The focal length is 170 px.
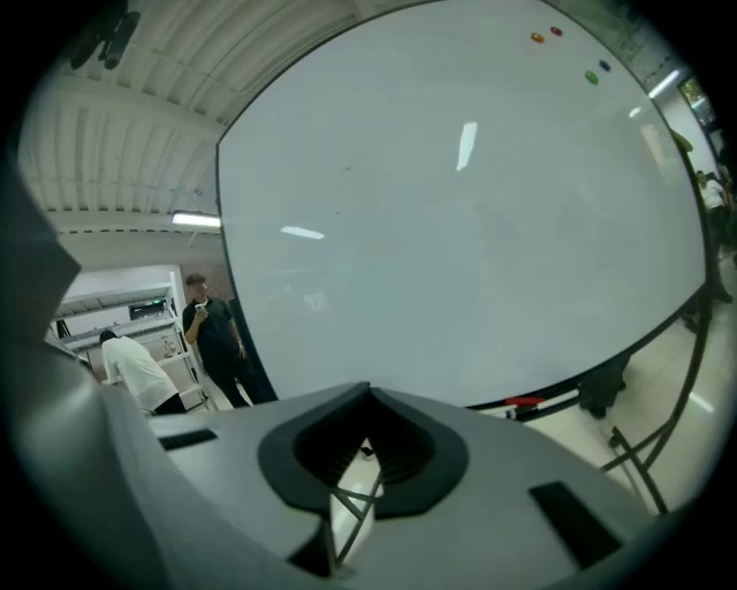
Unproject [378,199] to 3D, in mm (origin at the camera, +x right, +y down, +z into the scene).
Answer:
(13, -130, 224)

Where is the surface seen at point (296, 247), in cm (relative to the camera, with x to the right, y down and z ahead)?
(-12.8, -8.3, 29.0)

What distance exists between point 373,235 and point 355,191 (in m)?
0.074

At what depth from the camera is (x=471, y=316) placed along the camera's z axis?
0.670 feet

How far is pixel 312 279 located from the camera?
0.939 feet

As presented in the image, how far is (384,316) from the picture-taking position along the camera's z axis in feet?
0.816

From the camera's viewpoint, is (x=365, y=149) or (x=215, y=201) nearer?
(x=365, y=149)

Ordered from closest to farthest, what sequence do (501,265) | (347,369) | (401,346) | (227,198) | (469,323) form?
1. (501,265)
2. (469,323)
3. (401,346)
4. (347,369)
5. (227,198)

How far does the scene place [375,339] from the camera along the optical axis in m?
0.260

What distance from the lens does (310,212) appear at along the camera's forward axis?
0.268m

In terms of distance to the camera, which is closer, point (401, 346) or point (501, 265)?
point (501, 265)

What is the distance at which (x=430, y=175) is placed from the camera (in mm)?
194

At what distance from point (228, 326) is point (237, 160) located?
6.112 feet

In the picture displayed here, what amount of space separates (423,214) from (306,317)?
253mm

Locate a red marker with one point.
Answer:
[524,402]

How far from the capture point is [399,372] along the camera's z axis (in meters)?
0.254

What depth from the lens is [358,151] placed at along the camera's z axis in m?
0.221

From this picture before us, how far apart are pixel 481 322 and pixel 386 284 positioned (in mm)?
137
